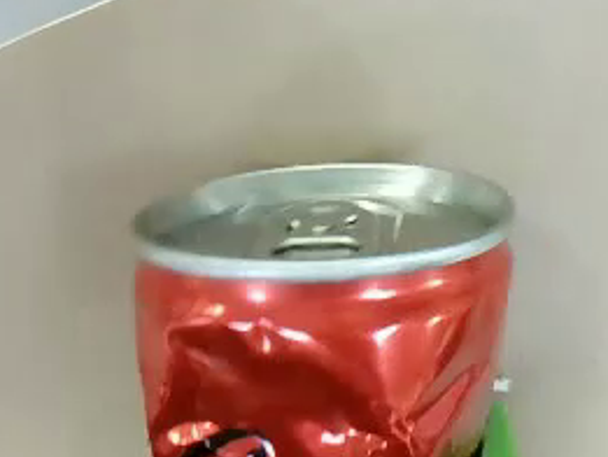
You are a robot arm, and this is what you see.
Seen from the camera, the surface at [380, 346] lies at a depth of 111 mm.
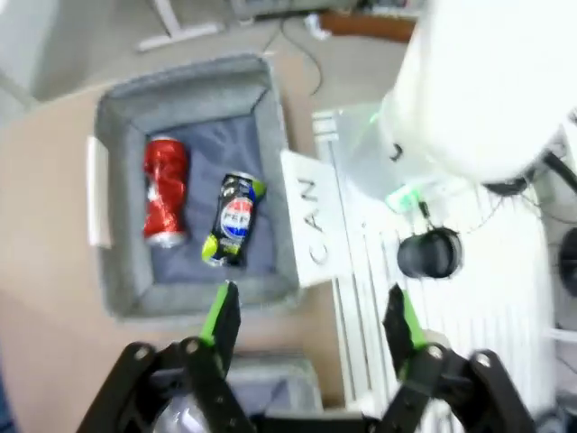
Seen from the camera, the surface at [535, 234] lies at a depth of 478 mm.
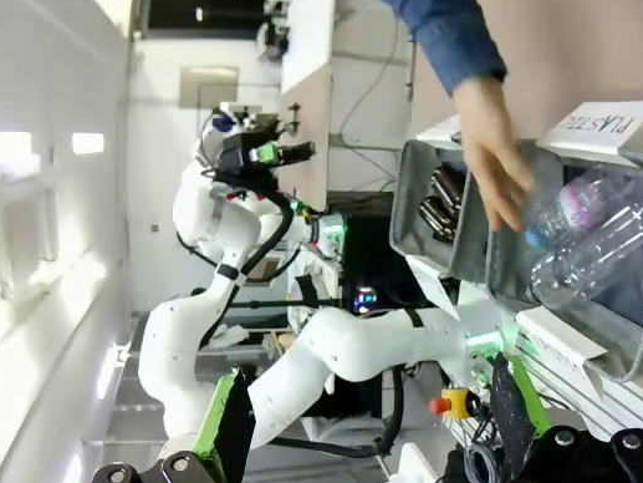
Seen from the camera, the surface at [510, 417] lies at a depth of 116 mm.
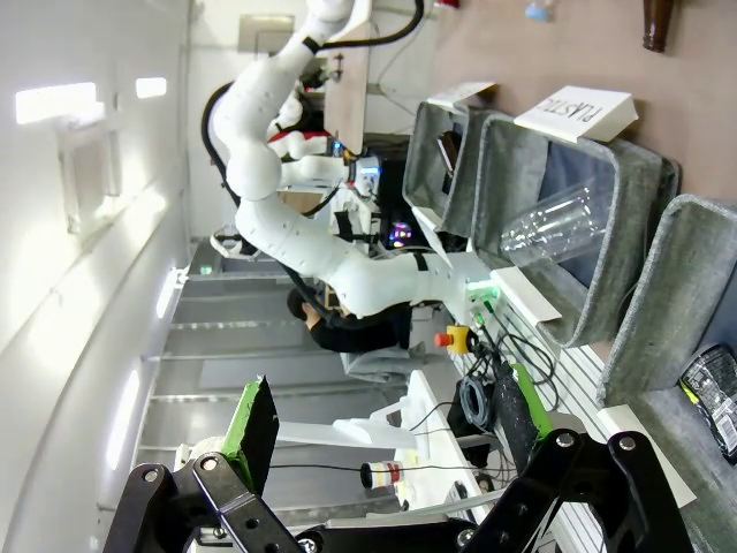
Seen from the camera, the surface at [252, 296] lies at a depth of 5365 mm.
